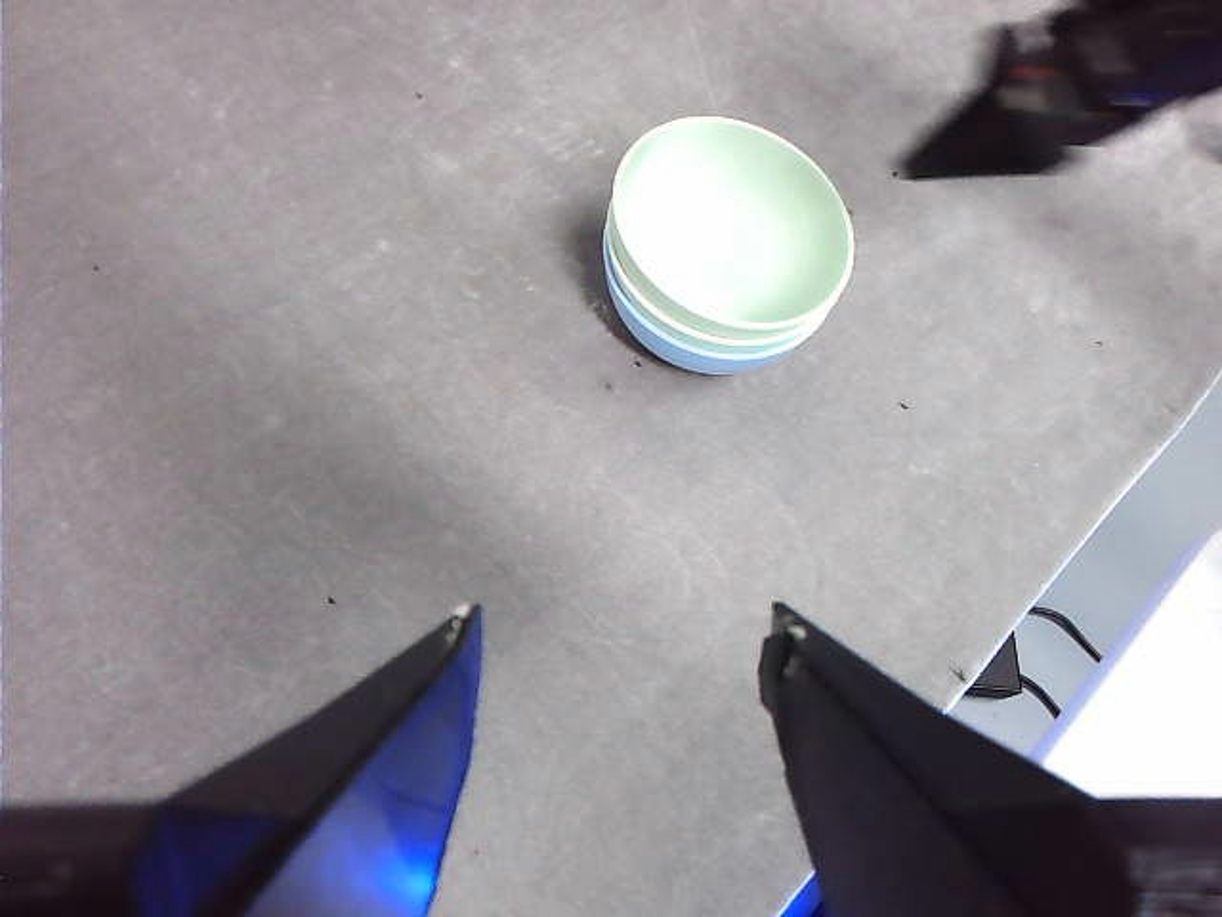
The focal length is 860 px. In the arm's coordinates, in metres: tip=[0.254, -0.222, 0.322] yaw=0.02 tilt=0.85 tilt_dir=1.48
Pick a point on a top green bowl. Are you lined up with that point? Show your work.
Top green bowl: pixel (732, 224)
Spot straight below the gripper: (547, 826)
Offset right in the image ≈ 0.099 m
Offset up in the image ≈ 0.332 m
Image right, in the arm's axes = (cos(yaw), sin(yaw)) = (cos(0.02), sin(0.02)) = (1.000, 0.020)
Image up, in the arm's axes = (-sin(yaw), cos(yaw)) = (-0.020, 1.000)
Move = offset right × image right + offset up × image up = 0.099 × (1.000, 0.020) + 0.332 × (-0.020, 1.000) = (0.092, 0.334) m
Goal = tip + move = (0.254, -0.222) + (0.092, 0.334) = (0.346, 0.112) m
Distance to move = √(0.092² + 0.334²) = 0.346 m
Lined up (within 0.02 m)? 0.346 ≥ 0.02, so no
